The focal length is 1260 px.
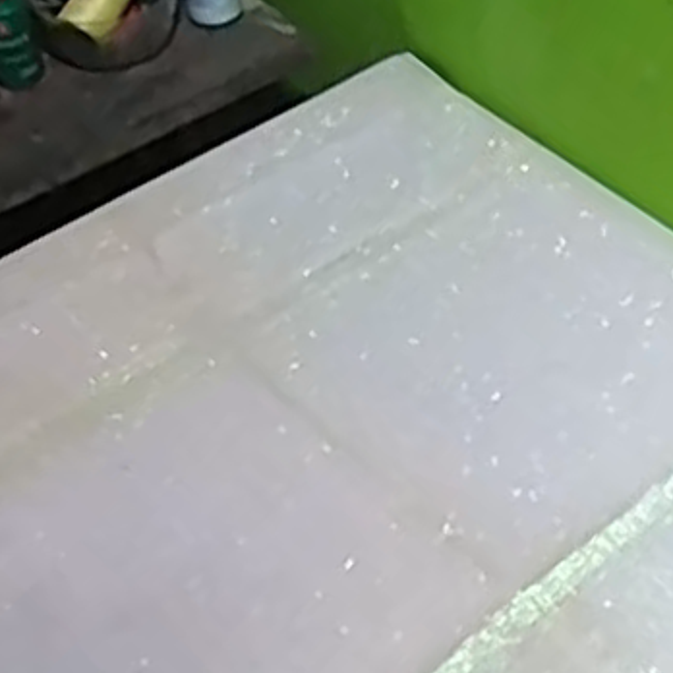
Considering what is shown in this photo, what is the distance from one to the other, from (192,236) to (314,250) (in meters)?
0.09

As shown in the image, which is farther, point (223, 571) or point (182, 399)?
point (182, 399)

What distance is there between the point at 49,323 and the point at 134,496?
16.1 cm

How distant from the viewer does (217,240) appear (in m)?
0.88

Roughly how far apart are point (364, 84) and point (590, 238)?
0.795ft

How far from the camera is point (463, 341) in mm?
798

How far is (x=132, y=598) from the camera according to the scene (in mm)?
701

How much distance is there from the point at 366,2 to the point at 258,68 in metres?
0.11

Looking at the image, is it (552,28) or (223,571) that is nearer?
(223,571)

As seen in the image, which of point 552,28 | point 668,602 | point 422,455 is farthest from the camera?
point 552,28

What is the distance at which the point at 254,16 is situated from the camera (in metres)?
1.11

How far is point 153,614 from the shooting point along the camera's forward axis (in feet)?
2.28

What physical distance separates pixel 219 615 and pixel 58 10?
1.819ft

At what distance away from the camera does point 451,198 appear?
0.90 m

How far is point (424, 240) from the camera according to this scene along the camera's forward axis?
0.87 metres

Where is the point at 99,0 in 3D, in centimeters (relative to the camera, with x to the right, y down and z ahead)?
(-19.8, -28.0, 103.7)

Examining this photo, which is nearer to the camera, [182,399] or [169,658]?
[169,658]

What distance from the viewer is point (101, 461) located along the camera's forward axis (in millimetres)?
768

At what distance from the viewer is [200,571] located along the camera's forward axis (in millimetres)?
705

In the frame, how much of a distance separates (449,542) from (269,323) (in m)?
0.21

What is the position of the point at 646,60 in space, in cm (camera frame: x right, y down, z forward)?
(20.1, -17.8, 79.4)

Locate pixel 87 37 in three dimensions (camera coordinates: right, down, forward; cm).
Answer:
(-20.7, -24.9, 103.8)

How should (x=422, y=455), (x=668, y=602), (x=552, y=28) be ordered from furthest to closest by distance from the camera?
(x=552, y=28) → (x=422, y=455) → (x=668, y=602)
